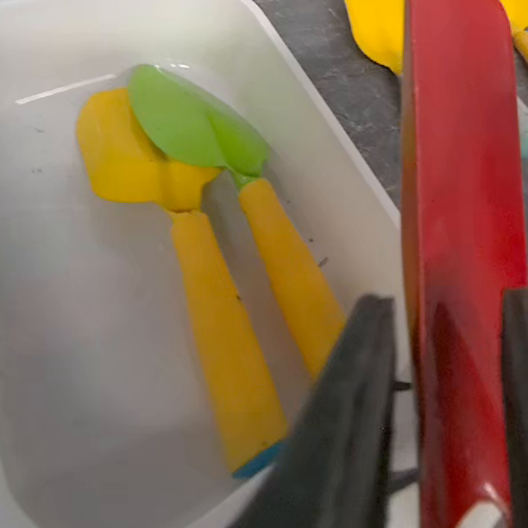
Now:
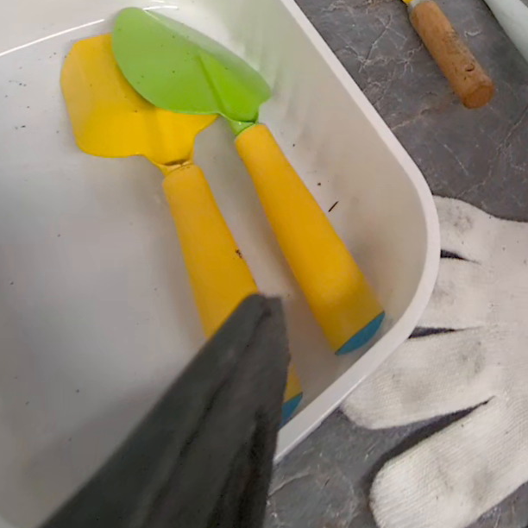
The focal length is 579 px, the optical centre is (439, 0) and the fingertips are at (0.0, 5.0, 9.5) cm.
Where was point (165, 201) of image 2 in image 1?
[172, 246]
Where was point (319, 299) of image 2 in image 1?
[310, 349]
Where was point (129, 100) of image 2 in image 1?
[144, 150]
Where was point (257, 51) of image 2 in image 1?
[258, 112]
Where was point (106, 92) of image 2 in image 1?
[121, 142]
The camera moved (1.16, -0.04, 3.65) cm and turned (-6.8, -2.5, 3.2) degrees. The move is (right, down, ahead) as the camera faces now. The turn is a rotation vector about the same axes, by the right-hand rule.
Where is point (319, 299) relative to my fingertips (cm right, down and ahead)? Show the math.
Match in image 1: (310, 349)
Lens distortion: small
Corrected for the turn = (310, 349) rotated by (6.8, 2.5, -3.2) degrees = (360, 264)
Parallax in x = 360 - 319 = 41 px
Pixels from centre = 360 - 439 = -79 px
Depth = (focal length * move right - pixels from centre * move ahead) / parallax = (579 * 1.16 - (-79) * 3.65) / 41 = (671.64 - (-288.35)) / 41 = 959.99 / 41 = 23.4 cm
Right of the camera ≈ -4.9 cm
Down from the camera ≈ 11.4 cm
From the fingertips = (right, down, depth) - fingertips = (-4.9, 11.4, 23.4) - (0.0, 5.0, 9.5) = (-4.9, 6.4, 13.9) cm
Is that point where the fingertips would close? no
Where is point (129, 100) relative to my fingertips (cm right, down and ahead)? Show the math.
Match in image 1: (144, 150)
Lens distortion: small
Corrected for the turn = (144, 150) rotated by (6.8, 2.5, -3.2) degrees = (188, 91)
Parallax in x = 188 - 129 = 59 px
Pixels from centre = 188 - 439 = -251 px
Depth = (focal length * move right - pixels from centre * move ahead) / parallax = (579 * 1.16 - (-251) * 3.65) / 59 = (671.64 - (-916.15)) / 59 = 1587.79 / 59 = 26.9 cm
Right of the camera ≈ -14.4 cm
Down from the camera ≈ 4.4 cm
From the fingertips = (right, down, depth) - fingertips = (-14.4, 4.4, 26.9) - (0.0, 5.0, 9.5) = (-14.4, -0.6, 17.4) cm
Is that point where the fingertips would close? no
